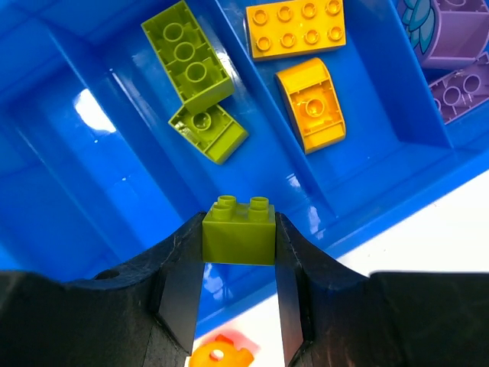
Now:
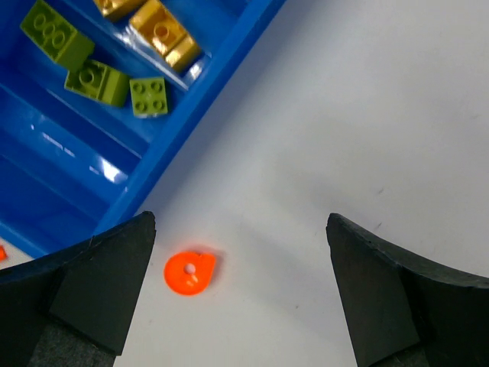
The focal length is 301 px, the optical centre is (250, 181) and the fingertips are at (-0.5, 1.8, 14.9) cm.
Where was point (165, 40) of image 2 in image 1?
[314, 118]
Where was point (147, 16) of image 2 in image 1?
[307, 84]
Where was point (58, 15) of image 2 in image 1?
[204, 38]
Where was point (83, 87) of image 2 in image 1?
[191, 130]
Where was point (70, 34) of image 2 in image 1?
[217, 77]
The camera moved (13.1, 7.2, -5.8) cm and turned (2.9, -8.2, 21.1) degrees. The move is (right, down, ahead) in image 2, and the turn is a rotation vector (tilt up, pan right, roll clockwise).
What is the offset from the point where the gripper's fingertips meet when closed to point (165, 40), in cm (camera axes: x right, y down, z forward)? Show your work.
Match in image 1: (314, 118)
Lens distortion: small
Corrected for the turn = (314, 118) rotated by (-2.9, 8.2, -21.1) degrees = (333, 104)
Parallax in x = 333 - 165 = 168 px
Pixels from centre = 333 - 250 = 83 px
Depth = (focal length × move right - pixels from centre × move ahead) / parallax = (301 × 13.1 - 83 × (-5.8)) / 168 = (3943.1 - (-481.4)) / 168 = 4424.5 / 168 = 26.3 cm
Right of the camera = (x - centre x) × depth / focal length = (165 - 250) × 26.3 / 301 = -7.4 cm
Down from the camera = (y - centre y) × depth / focal length = (40 - 181) × 26.3 / 301 = -12.3 cm
Offset = (right, down, depth) - fingertips = (-7.4, -12.3, 26.3) - (-0.5, 1.8, 14.9) = (-6.9, -14.1, 11.4) cm
Would closing now pinch that exact spot? no
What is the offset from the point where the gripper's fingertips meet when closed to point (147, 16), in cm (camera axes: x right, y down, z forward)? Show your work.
Match in image 1: (307, 84)
Lens distortion: small
Corrected for the turn = (307, 84) rotated by (-2.9, 8.2, -21.1) degrees = (314, 76)
Parallax in x = 314 - 147 = 167 px
Pixels from centre = 314 - 250 = 64 px
Depth = (focal length × move right - pixels from centre × move ahead) / parallax = (301 × 13.1 - 64 × (-5.8)) / 167 = (3943.1 - (-371.2)) / 167 = 4314.3 / 167 = 25.8 cm
Right of the camera ≈ -8.9 cm
Down from the camera ≈ -14.4 cm
Offset = (right, down, depth) - fingertips = (-8.9, -14.4, 25.8) - (-0.5, 1.8, 14.9) = (-8.4, -16.2, 10.9) cm
Would closing now pinch that exact spot? no
